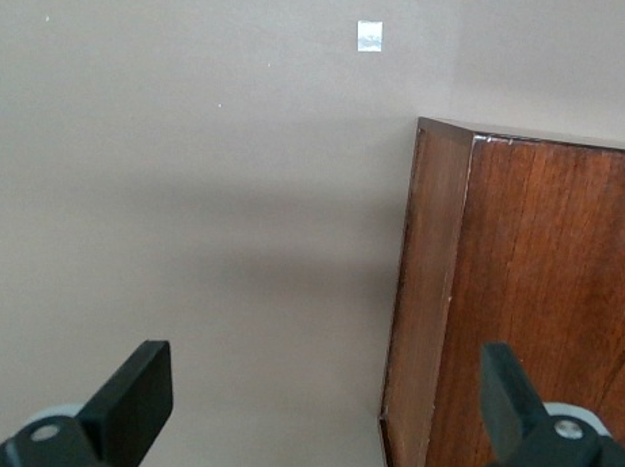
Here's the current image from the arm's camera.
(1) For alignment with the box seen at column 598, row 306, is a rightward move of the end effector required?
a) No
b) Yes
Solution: b) Yes
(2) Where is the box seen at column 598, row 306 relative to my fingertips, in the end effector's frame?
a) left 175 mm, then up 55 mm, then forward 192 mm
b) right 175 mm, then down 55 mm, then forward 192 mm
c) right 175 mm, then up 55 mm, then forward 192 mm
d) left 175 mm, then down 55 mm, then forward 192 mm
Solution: b) right 175 mm, then down 55 mm, then forward 192 mm
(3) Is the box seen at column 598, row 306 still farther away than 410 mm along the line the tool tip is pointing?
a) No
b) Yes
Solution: a) No
